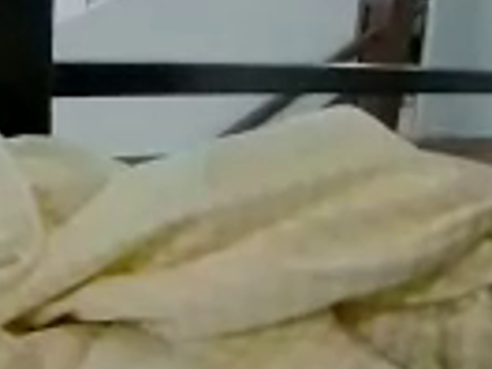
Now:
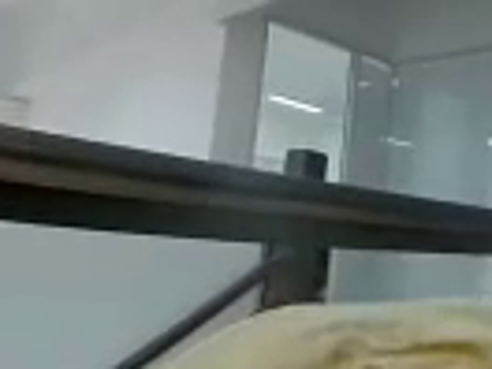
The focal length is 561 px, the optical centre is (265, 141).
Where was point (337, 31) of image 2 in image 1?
out of view
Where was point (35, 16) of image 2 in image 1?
out of view
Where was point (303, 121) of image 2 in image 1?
out of view
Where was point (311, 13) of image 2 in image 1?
out of view
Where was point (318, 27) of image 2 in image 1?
out of view
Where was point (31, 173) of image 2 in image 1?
out of view
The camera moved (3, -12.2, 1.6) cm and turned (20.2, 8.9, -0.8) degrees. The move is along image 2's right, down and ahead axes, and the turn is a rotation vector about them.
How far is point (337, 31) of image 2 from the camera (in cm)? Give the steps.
In image 1: out of view, so can't triangulate
Depth by eye: about 458.8 cm
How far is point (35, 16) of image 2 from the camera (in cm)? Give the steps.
In image 1: out of view, so can't triangulate
Depth by eye: about 637.9 cm
